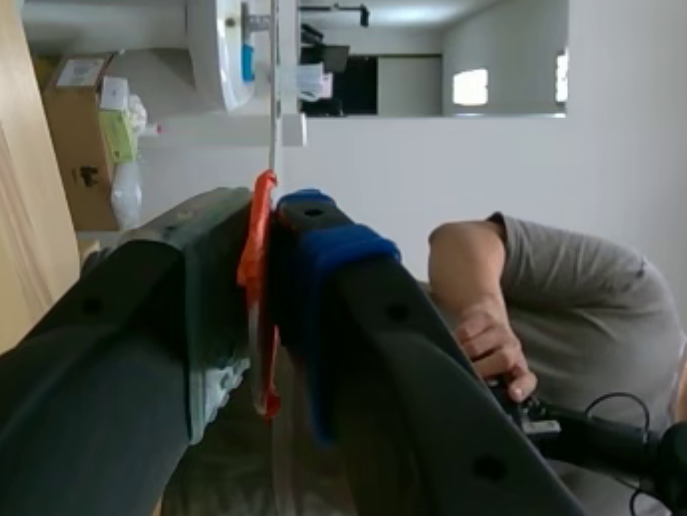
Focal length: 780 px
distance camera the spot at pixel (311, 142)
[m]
It's 2.41m away.
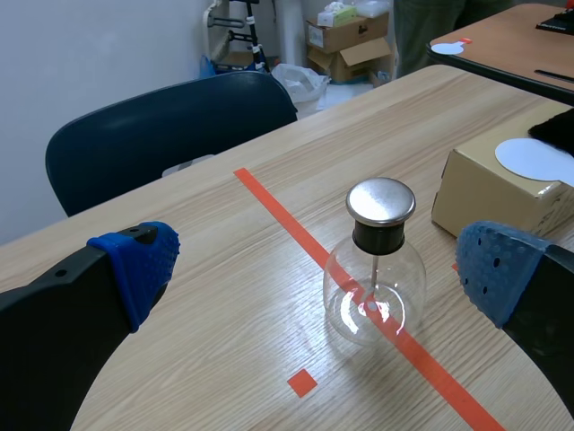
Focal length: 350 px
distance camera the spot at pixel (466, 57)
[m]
It's 0.76m away.
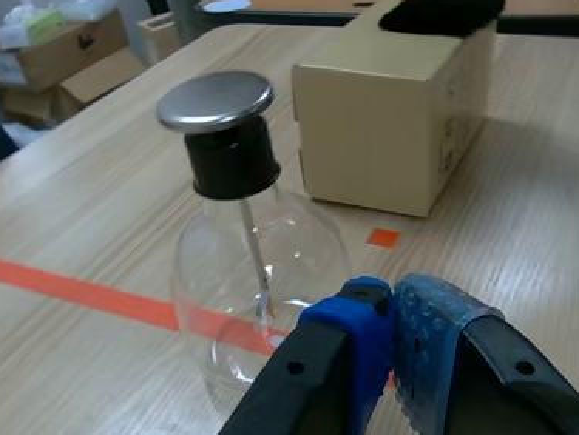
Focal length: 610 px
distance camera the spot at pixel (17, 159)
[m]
It's 0.60m away.
